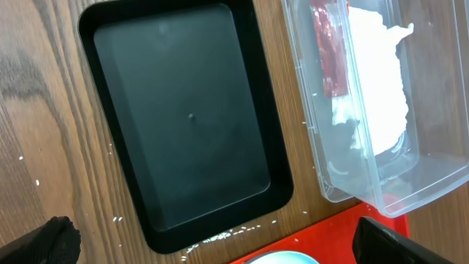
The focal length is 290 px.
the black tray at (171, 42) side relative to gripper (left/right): Left
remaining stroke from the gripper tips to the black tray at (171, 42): 0.278m
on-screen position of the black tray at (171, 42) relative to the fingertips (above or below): Above
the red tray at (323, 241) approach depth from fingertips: 0.240m
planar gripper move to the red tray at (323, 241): Right by 0.160m and down by 0.263m
